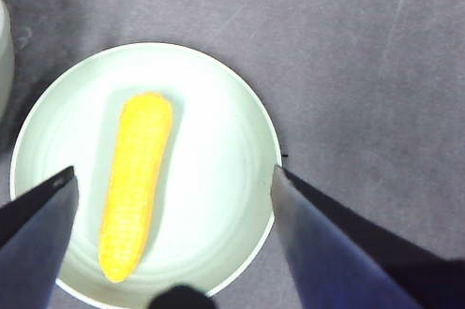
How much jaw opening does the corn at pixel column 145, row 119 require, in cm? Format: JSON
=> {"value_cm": 3.1}
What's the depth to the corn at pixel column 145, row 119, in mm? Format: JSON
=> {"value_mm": 313}
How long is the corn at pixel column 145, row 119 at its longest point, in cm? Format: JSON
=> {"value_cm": 13.6}
